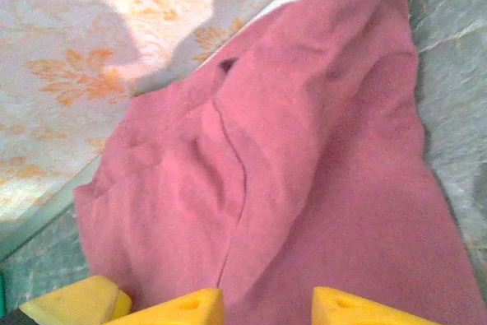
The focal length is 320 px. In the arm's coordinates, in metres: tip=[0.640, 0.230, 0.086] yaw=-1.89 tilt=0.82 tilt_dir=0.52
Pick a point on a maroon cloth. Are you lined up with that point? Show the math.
Maroon cloth: at (267, 178)
Going straight down, the gripper lands at: (337, 273)
Error right in the picture ~ -0.026 m
Error up in the picture ~ 0.039 m
Picture right, in the arm's axes = (cos(yaw), sin(yaw)) = (cos(-1.89), sin(-1.89)) = (-0.314, -0.949)
Picture up, in the arm's axes = (-sin(yaw), cos(yaw)) = (0.949, -0.314)
Move = error right * picture right + error up * picture up = -0.026 * (-0.314, -0.949) + 0.039 * (0.949, -0.314) = (0.045, 0.012) m
New position = tip + move = (0.640, 0.230) + (0.045, 0.012) = (0.685, 0.242) m
Distance to move = sqrt(0.045**2 + 0.012**2) = 0.047 m
Lined up (within 0.02 m)? 0.047 >= 0.02, so no
